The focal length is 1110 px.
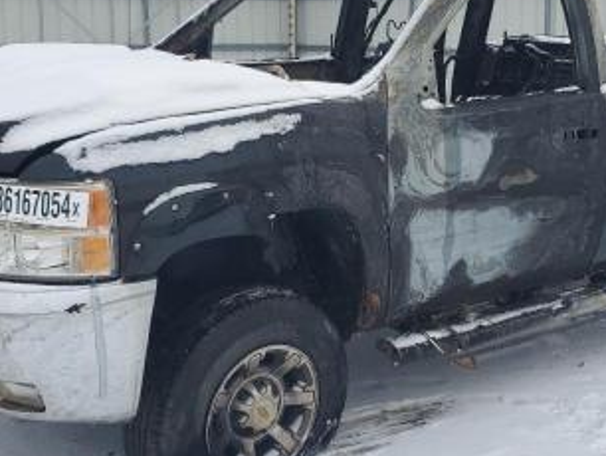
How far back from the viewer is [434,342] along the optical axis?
4.53m

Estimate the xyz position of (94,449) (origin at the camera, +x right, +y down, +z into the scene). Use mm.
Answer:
(-848, 899, 4593)

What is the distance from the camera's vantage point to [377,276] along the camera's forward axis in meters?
4.28

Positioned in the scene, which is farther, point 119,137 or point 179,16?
point 179,16

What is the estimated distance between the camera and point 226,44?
61.3ft

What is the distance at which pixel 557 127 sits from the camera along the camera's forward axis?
4.74 metres

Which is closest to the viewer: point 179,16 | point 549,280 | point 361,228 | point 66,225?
point 66,225

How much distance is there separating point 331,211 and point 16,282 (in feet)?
3.79

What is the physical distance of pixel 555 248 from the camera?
4846mm

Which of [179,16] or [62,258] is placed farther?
[179,16]

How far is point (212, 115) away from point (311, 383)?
3.55 feet

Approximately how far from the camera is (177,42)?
5.56m

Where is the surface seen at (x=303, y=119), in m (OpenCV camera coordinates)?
(0.00, -0.39, 4.01)

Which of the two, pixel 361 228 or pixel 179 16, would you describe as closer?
pixel 361 228

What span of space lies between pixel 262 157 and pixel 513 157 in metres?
1.25

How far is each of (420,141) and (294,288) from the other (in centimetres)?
77

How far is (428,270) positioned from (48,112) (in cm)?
162

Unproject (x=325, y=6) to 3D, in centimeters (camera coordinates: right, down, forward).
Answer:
(39, -376, 1889)

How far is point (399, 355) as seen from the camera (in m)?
4.45

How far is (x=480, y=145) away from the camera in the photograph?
14.7ft

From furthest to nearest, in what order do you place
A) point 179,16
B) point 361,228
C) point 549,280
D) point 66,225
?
point 179,16 → point 549,280 → point 361,228 → point 66,225

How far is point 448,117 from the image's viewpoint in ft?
14.4

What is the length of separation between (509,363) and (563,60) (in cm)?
154
